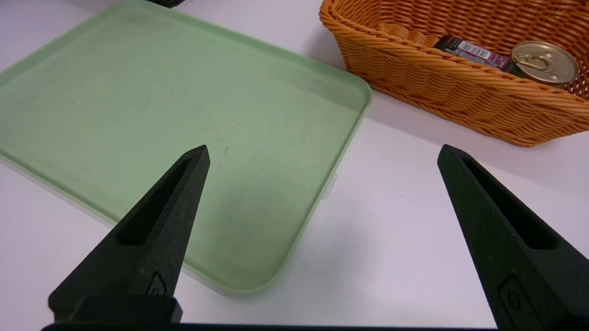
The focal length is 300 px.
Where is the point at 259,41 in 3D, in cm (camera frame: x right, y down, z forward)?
(-4.7, -16.0, 37.7)

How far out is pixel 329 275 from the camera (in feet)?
0.783

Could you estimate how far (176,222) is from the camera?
0.086 m

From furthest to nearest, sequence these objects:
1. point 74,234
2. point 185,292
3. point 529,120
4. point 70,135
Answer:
point 70,135, point 529,120, point 74,234, point 185,292

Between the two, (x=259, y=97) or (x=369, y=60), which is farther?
(x=259, y=97)

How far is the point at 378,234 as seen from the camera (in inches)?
10.19

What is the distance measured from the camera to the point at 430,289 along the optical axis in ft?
0.772

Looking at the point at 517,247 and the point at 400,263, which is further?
the point at 400,263

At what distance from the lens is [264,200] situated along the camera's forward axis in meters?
0.271

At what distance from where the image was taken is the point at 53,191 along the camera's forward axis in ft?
0.881

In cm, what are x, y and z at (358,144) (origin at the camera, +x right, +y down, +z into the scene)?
(6.4, -2.4, 31.1)

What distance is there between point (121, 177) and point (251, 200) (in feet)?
0.409

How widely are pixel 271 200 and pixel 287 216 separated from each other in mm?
21

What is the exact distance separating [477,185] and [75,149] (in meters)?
0.341

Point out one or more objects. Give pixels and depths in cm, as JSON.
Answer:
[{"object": "black box", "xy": [469, 49], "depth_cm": 31.4}, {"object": "green tray", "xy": [161, 92], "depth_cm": 33.7}, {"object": "tin", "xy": [545, 62], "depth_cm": 31.9}]

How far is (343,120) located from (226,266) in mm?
189

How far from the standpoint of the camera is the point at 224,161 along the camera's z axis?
0.291 meters

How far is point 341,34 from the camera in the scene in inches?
10.97
